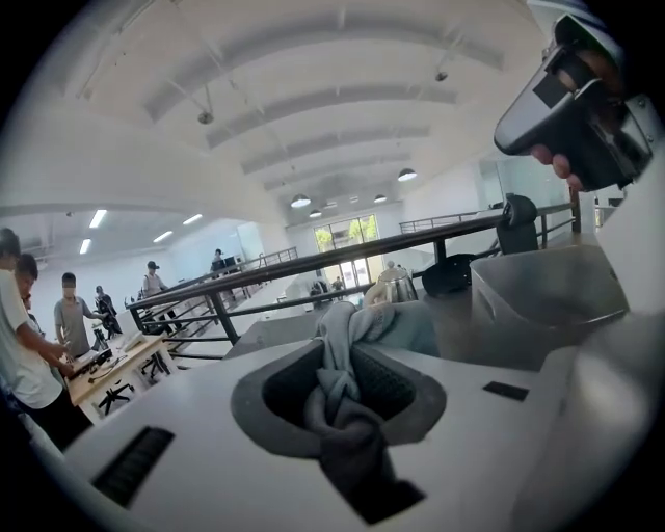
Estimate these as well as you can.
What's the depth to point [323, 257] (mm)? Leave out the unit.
805
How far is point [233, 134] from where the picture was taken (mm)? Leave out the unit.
2188
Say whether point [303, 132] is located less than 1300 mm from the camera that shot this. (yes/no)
No
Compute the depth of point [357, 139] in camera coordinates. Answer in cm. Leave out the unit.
356.3
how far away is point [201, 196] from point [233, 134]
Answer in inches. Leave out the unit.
53.1
